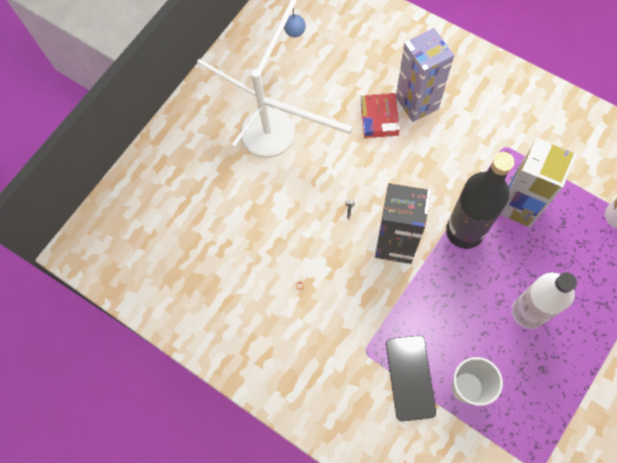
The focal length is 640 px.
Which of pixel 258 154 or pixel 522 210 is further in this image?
pixel 258 154

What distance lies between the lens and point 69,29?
2.067 meters

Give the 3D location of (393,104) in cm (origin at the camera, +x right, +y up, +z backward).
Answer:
(17.5, 26.0, -132.8)

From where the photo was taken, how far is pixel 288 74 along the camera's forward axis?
1.397m

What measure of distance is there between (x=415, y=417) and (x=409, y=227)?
345 millimetres

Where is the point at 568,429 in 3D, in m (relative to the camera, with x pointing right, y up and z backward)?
(0.456, -0.348, -1.122)

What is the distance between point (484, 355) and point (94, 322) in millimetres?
1458

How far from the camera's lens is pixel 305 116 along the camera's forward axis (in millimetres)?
1194

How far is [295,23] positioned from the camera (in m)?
1.219

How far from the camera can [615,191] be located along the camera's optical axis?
1273mm

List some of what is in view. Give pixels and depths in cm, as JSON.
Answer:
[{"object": "box", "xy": [379, 115], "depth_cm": 132.1}, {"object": "cup", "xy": [477, 382], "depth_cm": 115.0}]

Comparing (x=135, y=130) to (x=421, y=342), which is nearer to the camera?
(x=421, y=342)

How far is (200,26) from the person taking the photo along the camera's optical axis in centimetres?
134.8

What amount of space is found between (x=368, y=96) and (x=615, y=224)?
543mm

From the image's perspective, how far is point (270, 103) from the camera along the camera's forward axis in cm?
121.1

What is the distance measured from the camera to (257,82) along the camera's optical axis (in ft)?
3.785

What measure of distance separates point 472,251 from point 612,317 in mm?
277
